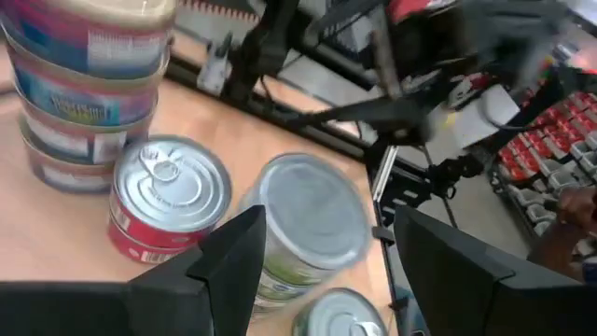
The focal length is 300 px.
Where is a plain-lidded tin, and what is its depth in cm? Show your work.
Location: (173, 188)
Opposite edges: (114, 184), (230, 200)
Span in the image = √((230 − 114)² + (200 − 184)²) = 117 px
Real span ≈ 8.3 cm
Depth = focal length × real span / span in the image = 300 × 8.3 / 117 = 21.3 cm
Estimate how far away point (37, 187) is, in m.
0.24
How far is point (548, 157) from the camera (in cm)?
318.7
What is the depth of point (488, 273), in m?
0.06
